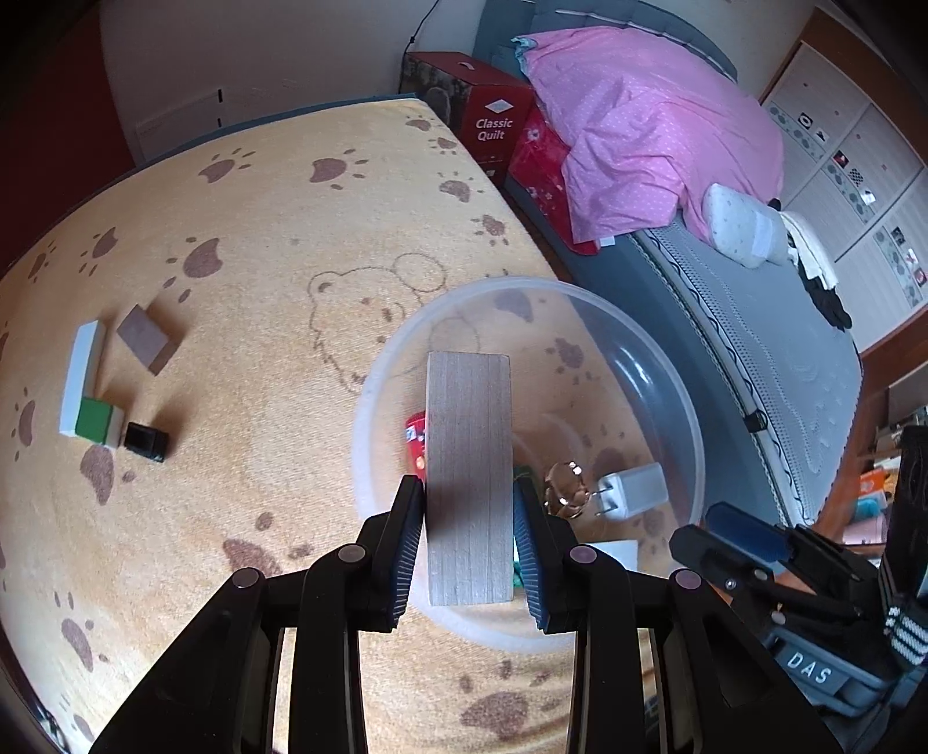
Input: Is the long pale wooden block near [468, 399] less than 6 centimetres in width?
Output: yes
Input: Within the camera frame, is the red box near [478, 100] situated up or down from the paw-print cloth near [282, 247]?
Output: up
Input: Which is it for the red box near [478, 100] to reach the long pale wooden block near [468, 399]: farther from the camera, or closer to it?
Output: closer
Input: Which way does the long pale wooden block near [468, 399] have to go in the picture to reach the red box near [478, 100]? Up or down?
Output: up
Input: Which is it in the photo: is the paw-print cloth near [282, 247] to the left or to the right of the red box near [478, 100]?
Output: left
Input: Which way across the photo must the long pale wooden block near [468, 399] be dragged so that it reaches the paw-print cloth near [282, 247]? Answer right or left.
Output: left
